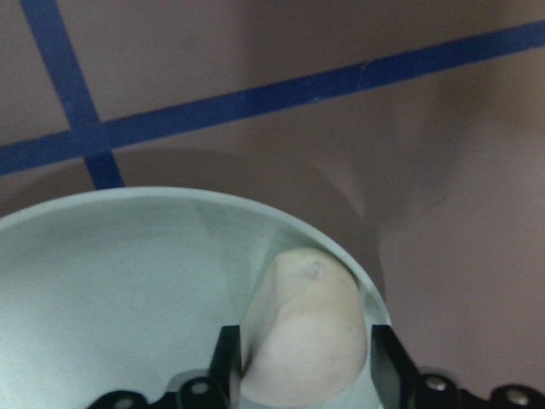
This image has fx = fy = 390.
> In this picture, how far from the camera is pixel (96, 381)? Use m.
about 0.174 meters
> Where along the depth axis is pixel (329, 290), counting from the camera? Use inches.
about 5.4 inches
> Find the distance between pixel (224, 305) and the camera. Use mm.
about 170 millimeters
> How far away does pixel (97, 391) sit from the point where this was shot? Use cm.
about 17.6 centimeters
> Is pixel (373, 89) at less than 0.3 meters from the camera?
yes
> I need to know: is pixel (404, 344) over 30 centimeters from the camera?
no
